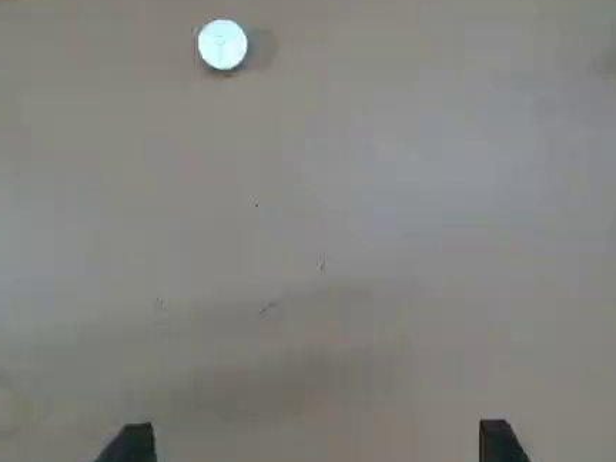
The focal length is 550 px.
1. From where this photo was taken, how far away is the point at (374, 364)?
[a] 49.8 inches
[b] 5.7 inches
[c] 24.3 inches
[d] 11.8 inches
[c] 24.3 inches
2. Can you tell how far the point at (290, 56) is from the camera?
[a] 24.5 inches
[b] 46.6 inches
[a] 24.5 inches
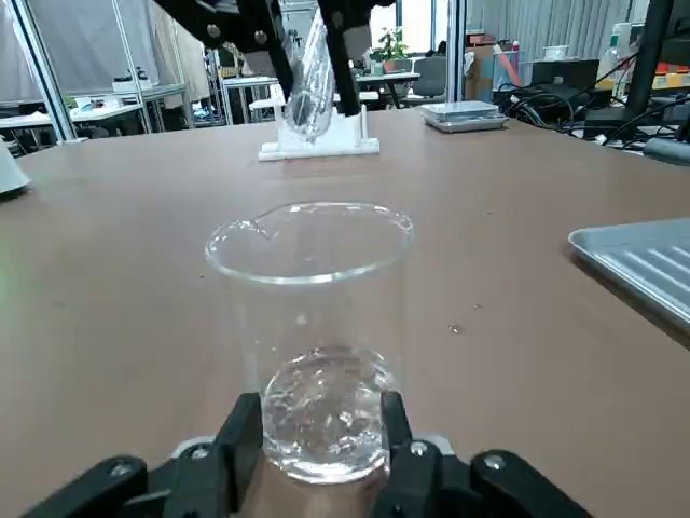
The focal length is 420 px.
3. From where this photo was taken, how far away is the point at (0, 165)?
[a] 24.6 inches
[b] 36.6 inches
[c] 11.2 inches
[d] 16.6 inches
[a] 24.6 inches
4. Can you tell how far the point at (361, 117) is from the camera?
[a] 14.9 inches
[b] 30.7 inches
[b] 30.7 inches
